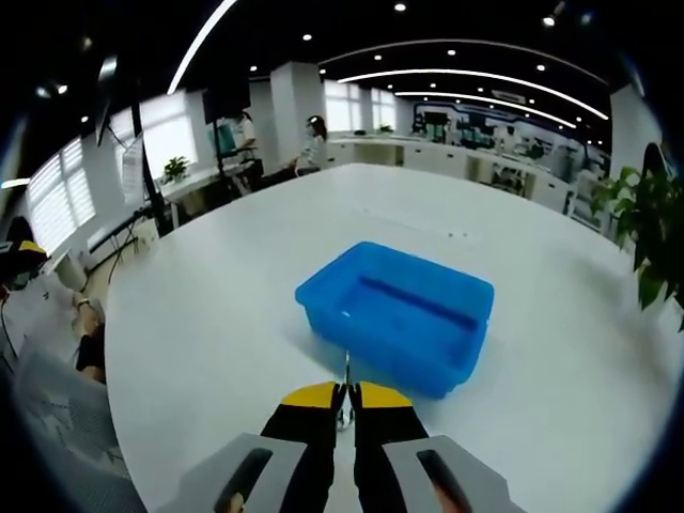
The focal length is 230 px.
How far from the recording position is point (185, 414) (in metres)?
0.147

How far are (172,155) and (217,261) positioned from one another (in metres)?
4.217

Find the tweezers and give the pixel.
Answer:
(347, 369)

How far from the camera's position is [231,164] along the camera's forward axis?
1.963 meters

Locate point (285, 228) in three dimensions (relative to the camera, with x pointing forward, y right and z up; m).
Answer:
(0.453, -0.123, 0.097)

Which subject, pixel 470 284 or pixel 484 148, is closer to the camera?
pixel 470 284

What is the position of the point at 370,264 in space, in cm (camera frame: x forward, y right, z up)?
(27.7, 3.1, 1.3)

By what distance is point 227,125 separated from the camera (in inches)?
49.97

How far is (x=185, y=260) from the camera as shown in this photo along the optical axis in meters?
0.385

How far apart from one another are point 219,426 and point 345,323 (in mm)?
152

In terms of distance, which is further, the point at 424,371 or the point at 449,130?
the point at 449,130

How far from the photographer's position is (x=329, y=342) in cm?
22.2

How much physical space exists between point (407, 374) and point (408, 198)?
1.658ft

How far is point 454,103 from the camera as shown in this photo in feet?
13.404

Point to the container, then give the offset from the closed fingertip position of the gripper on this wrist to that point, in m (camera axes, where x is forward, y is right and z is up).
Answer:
(395,310), offset (0.123, 0.053, 0.022)

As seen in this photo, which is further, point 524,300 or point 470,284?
point 524,300

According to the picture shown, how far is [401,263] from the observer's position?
253 mm

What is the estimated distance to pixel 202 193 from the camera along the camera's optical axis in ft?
6.889

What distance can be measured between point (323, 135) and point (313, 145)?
156mm
